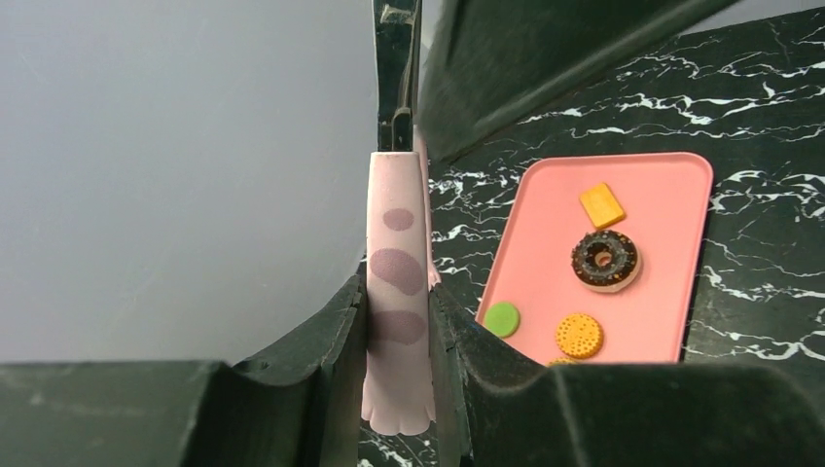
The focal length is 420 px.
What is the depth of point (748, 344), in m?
0.366
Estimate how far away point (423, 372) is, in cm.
13.5
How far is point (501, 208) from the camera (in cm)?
60.0
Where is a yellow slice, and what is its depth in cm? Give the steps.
Location: (605, 213)
Opposite edges: (587, 214), (615, 199)
Apparent size = sqrt((615 - 587)**2 + (214 - 199)**2) = 32 px
True size ~ 3.6 cm
Depth = focal length * true size / apparent size = 420 * 3.6 / 32 = 47.2 cm
